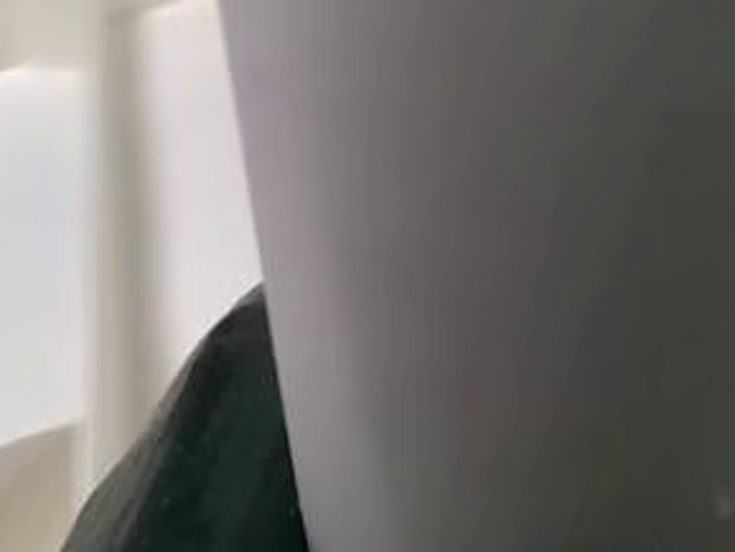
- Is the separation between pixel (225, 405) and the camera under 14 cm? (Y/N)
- Y
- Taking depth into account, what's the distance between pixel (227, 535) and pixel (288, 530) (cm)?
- 0.4 cm
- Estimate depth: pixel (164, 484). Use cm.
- 6.3 cm
